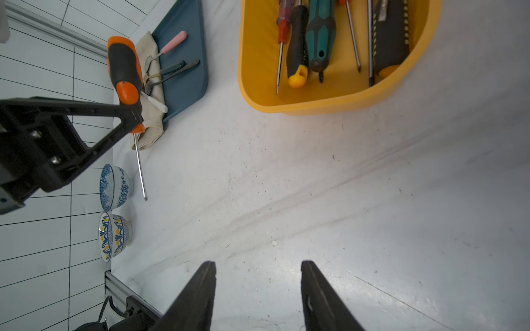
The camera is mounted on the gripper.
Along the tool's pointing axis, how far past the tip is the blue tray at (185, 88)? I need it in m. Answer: 0.347 m
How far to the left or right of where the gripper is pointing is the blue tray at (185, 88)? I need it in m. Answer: left by 0.153 m
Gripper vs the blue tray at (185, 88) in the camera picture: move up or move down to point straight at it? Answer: up
